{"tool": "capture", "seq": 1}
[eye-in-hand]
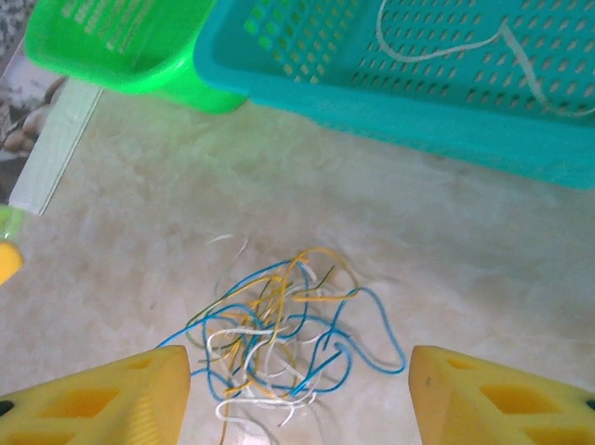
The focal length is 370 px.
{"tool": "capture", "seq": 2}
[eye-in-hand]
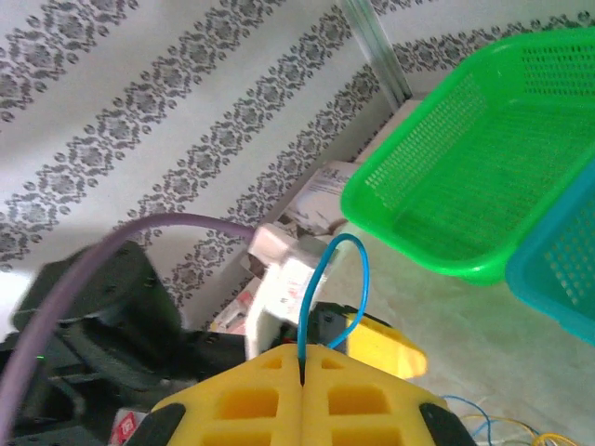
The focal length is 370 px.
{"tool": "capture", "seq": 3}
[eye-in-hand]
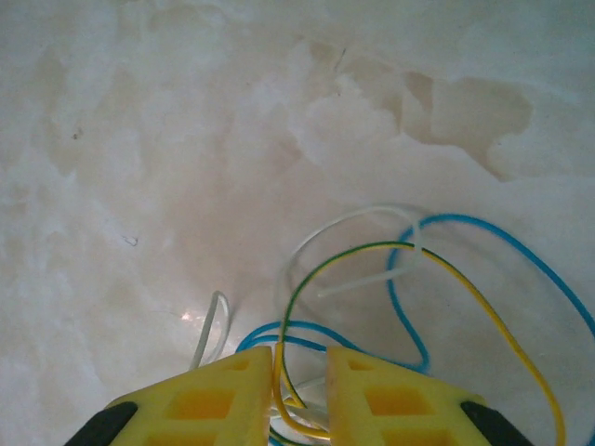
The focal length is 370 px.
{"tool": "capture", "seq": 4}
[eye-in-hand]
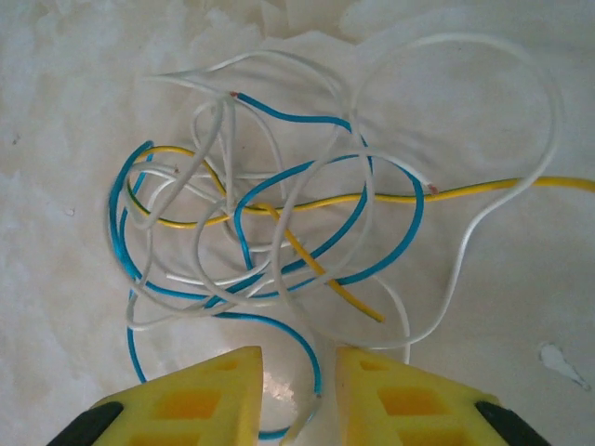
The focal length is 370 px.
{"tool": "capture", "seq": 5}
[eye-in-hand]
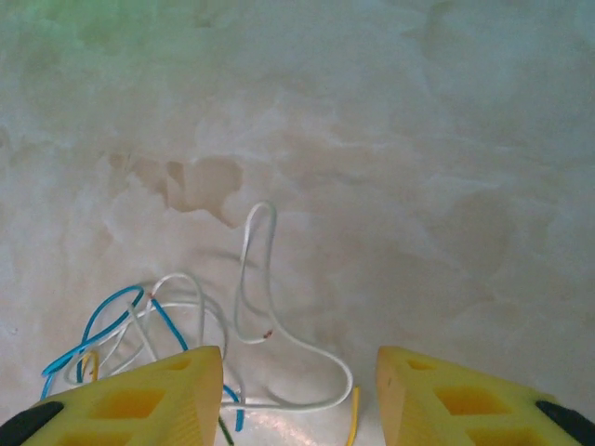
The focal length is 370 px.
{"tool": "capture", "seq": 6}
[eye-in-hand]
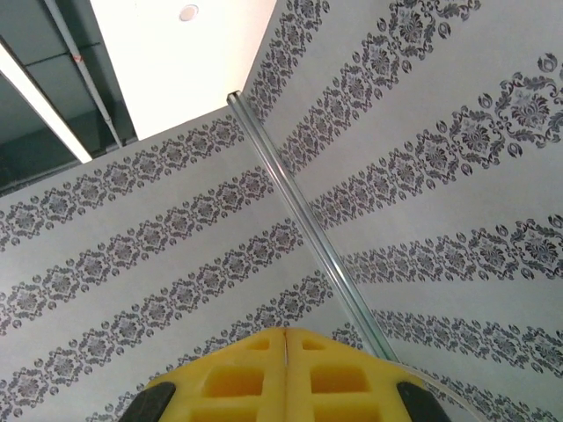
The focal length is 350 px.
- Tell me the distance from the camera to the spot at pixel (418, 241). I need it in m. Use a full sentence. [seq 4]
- Looking through the camera, the spot at pixel (418, 241) is about 0.101 m away.
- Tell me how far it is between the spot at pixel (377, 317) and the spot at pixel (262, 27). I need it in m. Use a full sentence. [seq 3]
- The distance from the spot at pixel (377, 317) to the spot at pixel (262, 27) is 0.113 m.
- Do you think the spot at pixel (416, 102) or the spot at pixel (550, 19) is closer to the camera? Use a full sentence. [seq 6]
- Of the spot at pixel (416, 102) and the spot at pixel (550, 19), the lower depth value goes to the spot at pixel (550, 19).
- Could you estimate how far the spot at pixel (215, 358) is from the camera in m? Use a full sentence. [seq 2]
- The distance from the camera to the spot at pixel (215, 358) comes out to 0.225 m.
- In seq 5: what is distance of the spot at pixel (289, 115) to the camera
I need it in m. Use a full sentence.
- From the lens, the spot at pixel (289, 115) is about 0.144 m away.
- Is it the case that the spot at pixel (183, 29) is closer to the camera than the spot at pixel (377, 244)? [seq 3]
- No.
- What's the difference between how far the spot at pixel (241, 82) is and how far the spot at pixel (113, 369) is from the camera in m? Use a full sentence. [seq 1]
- Depth-wise, the spot at pixel (241, 82) exceeds the spot at pixel (113, 369) by 0.117 m.
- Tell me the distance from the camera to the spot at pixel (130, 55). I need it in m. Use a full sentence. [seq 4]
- The distance from the camera to the spot at pixel (130, 55) comes out to 0.153 m.
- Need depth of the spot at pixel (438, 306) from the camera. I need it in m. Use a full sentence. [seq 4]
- The spot at pixel (438, 306) has a depth from the camera of 0.098 m.
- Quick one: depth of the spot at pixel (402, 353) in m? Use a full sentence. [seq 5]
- The image puts the spot at pixel (402, 353) at a depth of 0.084 m.
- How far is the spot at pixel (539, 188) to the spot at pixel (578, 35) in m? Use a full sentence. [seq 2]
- Between the spot at pixel (539, 188) and the spot at pixel (578, 35), the distance is 0.198 m.
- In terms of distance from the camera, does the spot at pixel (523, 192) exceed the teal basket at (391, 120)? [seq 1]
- Yes.
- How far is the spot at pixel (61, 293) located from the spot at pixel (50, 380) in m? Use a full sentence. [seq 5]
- The Euclidean distance from the spot at pixel (61, 293) to the spot at pixel (50, 380) measures 0.040 m.
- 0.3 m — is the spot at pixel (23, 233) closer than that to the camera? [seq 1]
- No.
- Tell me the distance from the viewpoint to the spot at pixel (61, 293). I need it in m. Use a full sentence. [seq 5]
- The depth of the spot at pixel (61, 293) is 0.174 m.
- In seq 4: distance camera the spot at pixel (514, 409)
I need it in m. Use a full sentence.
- From where the picture was taken, the spot at pixel (514, 409) is about 0.088 m away.
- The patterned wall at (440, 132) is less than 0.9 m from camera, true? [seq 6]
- Yes.
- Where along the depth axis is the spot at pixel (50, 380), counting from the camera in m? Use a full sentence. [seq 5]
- Measured from the camera, the spot at pixel (50, 380) is 0.169 m away.
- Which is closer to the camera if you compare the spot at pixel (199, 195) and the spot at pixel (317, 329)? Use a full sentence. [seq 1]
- Between the spot at pixel (317, 329) and the spot at pixel (199, 195), the nearer to the camera turns out to be the spot at pixel (317, 329).
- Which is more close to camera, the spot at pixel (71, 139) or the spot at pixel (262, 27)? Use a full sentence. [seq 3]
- Out of the spot at pixel (71, 139) and the spot at pixel (262, 27), closest to the camera is the spot at pixel (262, 27).
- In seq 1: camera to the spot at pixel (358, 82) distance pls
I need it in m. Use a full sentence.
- The camera sees the spot at pixel (358, 82) at a depth of 0.286 m.
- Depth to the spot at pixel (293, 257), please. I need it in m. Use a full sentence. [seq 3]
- The camera is separated from the spot at pixel (293, 257) by 0.125 m.
